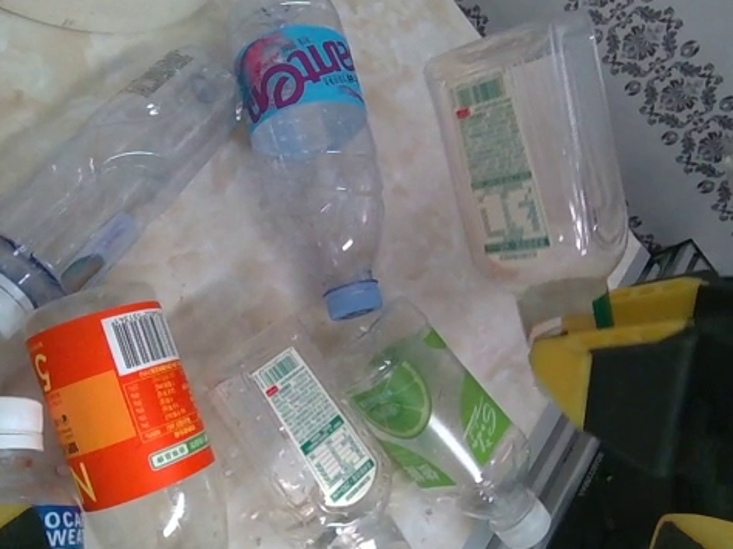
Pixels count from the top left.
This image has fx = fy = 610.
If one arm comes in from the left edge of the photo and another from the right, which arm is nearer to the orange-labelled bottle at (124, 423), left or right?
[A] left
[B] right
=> A
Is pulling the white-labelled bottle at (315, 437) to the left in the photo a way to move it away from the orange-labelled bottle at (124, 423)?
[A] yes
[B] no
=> B
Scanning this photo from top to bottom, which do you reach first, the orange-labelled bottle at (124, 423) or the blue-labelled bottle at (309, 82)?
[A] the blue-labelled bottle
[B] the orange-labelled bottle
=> A
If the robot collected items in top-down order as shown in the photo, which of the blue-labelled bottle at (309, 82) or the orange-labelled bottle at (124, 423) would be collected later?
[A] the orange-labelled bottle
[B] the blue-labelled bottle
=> A
